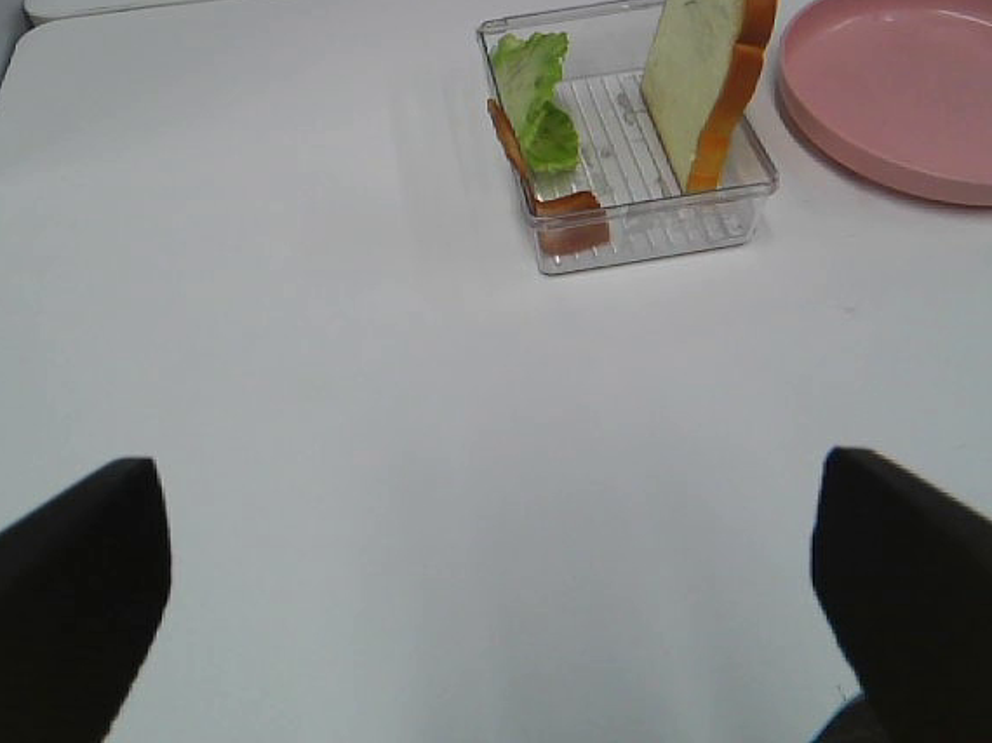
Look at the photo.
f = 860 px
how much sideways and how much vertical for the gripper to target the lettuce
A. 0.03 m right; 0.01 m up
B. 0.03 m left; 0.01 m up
A.
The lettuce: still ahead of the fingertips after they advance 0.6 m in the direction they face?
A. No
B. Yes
A.
